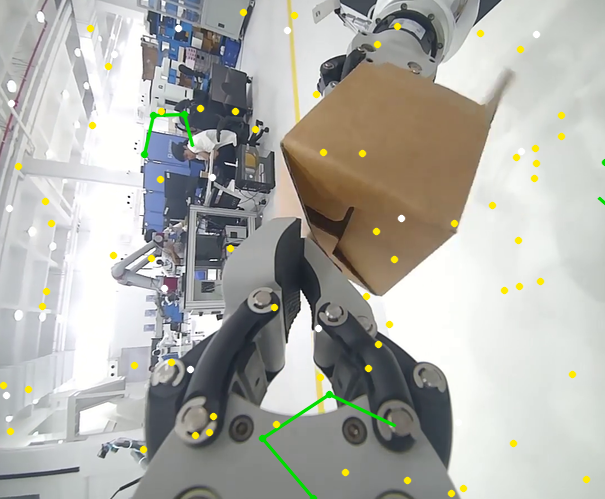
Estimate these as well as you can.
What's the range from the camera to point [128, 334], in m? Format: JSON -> {"answer_m": 7.05}
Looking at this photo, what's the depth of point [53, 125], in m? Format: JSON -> {"answer_m": 6.58}
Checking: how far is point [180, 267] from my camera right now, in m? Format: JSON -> {"answer_m": 3.60}
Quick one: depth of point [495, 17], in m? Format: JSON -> {"answer_m": 0.42}
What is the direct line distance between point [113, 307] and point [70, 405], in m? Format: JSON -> {"answer_m": 2.75}
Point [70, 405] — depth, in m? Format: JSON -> {"answer_m": 6.60}
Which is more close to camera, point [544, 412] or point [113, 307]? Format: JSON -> {"answer": "point [544, 412]"}
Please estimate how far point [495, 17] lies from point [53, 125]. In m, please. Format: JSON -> {"answer_m": 9.84}
